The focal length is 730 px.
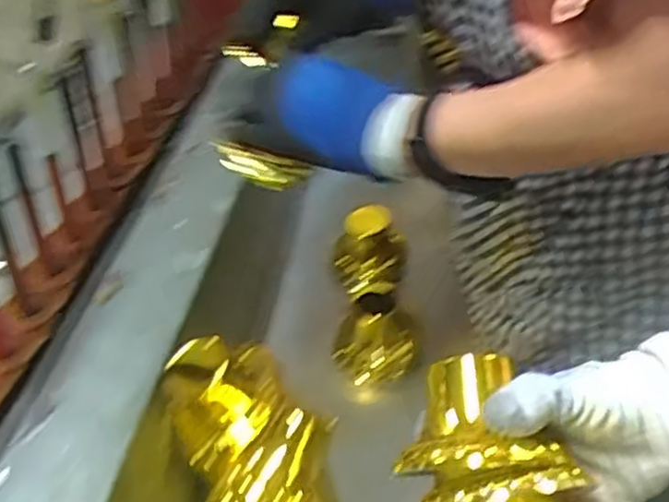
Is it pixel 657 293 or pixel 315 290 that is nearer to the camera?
pixel 657 293

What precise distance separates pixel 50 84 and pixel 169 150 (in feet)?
0.611

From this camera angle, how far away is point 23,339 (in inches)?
22.80

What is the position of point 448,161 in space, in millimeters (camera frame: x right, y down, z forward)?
(84, -65, 538)

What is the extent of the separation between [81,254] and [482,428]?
0.436 metres

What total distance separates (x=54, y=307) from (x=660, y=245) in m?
0.505

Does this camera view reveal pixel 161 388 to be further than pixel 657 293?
No

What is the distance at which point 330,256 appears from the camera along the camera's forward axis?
0.915 meters

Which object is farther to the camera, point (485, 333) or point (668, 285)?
point (485, 333)

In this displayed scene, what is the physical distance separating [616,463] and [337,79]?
349 mm

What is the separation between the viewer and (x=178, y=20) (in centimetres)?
86.9

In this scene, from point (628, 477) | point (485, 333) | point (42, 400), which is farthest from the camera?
point (485, 333)

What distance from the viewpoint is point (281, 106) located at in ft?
1.947

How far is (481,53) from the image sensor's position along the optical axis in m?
0.601

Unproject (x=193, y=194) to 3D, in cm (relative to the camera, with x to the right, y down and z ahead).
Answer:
(-14.9, -6.0, 76.1)

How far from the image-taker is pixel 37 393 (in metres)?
0.553

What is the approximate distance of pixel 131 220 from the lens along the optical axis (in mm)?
723

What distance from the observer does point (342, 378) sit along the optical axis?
2.658ft

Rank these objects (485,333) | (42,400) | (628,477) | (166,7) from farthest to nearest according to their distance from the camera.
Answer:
(166,7)
(485,333)
(42,400)
(628,477)

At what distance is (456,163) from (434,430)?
219 millimetres

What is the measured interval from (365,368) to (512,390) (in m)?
0.428

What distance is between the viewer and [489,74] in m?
0.604

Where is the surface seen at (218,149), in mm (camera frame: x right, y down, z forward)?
(-104, -91, 649)
